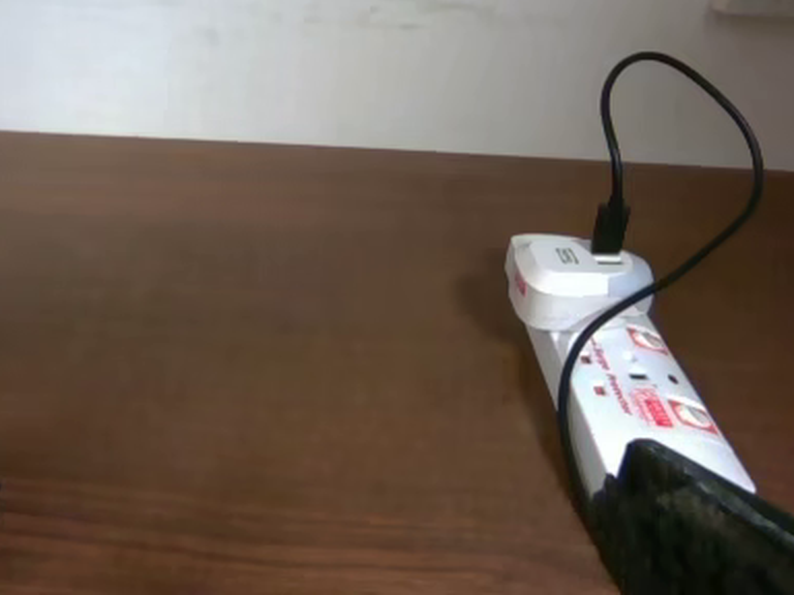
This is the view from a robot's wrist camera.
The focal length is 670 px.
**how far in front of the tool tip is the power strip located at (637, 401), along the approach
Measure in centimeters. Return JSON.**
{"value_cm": 17.8}

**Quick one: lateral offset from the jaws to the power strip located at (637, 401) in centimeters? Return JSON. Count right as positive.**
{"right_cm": 15.8}

